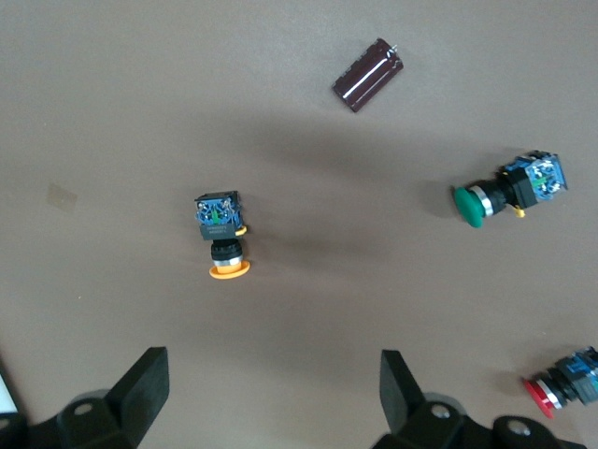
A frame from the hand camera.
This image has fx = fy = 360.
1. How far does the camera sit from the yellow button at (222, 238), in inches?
About 13.1 in.
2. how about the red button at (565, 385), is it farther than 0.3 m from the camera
yep
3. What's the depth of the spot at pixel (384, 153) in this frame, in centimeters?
Roughly 32.1 cm from the viewpoint.
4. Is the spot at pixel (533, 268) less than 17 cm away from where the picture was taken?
nope
